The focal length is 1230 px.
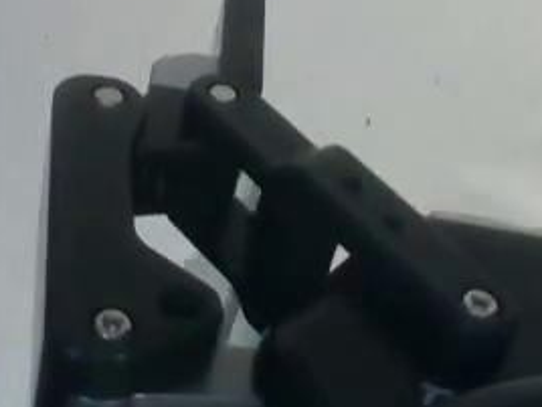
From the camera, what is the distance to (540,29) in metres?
0.603

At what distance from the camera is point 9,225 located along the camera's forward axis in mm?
667

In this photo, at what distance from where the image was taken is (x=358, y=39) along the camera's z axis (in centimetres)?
59.6

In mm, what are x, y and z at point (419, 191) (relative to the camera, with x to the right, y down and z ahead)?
(82, -7, 677)

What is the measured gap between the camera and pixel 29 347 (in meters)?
0.744

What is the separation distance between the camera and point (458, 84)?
0.624m

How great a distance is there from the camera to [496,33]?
0.603m

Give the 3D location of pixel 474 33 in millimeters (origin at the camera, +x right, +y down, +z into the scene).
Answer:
(100, -83, 601)

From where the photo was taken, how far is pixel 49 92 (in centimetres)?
60.2

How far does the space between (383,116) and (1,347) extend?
27.6 centimetres

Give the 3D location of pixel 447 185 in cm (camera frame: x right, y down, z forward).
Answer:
(9.8, -1.0, 67.6)

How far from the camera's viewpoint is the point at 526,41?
60.9cm

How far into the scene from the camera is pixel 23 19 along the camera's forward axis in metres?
0.570
